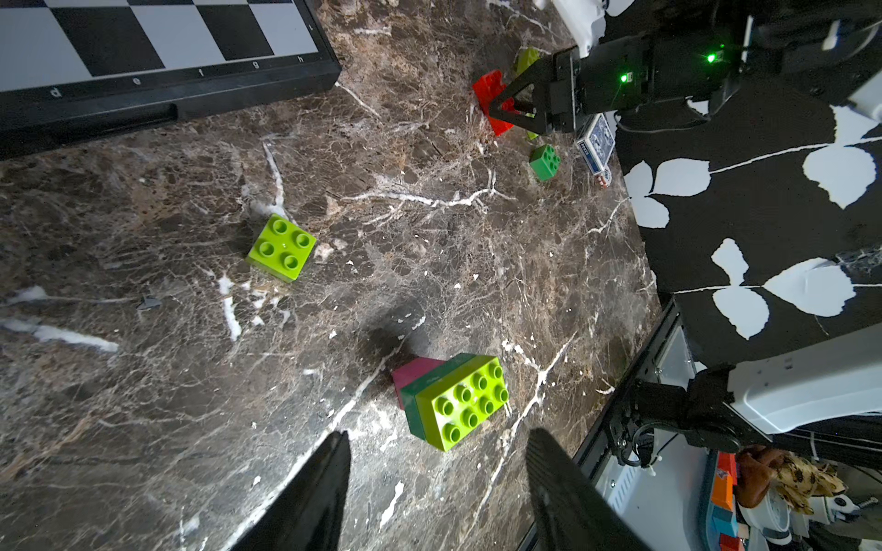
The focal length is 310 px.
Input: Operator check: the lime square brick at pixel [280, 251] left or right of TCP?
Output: left
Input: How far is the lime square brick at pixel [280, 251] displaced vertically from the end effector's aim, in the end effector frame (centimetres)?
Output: 0.5 up
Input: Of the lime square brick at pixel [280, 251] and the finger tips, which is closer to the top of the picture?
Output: the lime square brick at pixel [280, 251]
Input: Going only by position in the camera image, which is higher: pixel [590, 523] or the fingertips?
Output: the fingertips
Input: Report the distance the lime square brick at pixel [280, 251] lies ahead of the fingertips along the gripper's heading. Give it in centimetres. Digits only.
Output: 12.3
